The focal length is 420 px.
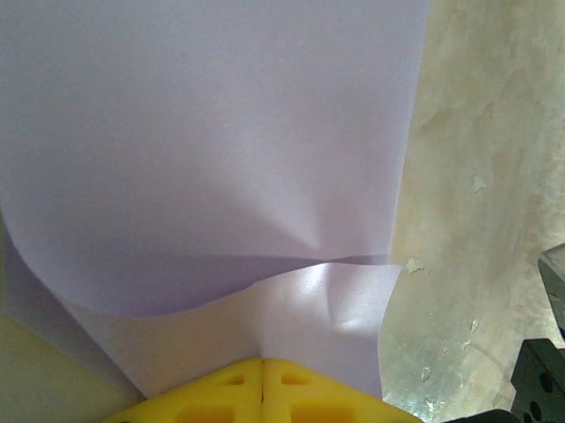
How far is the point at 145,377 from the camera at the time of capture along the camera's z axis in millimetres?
72

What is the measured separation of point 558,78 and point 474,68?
10.6cm

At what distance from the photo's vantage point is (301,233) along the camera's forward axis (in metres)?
0.096

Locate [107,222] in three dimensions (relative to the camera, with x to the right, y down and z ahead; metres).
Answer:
(-0.027, 0.002, 0.063)

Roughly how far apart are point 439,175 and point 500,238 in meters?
0.081

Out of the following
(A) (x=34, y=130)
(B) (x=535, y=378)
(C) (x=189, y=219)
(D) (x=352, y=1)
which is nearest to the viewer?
(A) (x=34, y=130)

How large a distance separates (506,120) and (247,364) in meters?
0.154

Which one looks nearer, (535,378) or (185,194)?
(185,194)

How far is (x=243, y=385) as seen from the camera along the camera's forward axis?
7.6 cm

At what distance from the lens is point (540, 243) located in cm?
25.8

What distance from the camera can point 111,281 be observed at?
6.4 cm

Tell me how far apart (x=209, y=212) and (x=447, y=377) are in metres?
0.157

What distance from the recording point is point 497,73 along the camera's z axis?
0.163 m

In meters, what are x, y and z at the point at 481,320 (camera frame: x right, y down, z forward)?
(0.096, 0.053, 0.204)

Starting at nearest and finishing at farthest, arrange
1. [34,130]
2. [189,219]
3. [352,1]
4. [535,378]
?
[34,130], [189,219], [352,1], [535,378]

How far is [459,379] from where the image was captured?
7.80 inches

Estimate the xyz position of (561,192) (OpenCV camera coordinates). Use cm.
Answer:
(17.7, -1.2, 27.3)

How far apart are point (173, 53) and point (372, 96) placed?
0.057 meters

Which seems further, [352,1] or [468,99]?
[468,99]

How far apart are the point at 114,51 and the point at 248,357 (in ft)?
0.216

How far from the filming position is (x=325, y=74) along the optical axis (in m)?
0.093

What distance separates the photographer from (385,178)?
4.66 inches

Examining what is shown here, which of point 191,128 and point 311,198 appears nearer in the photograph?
point 191,128
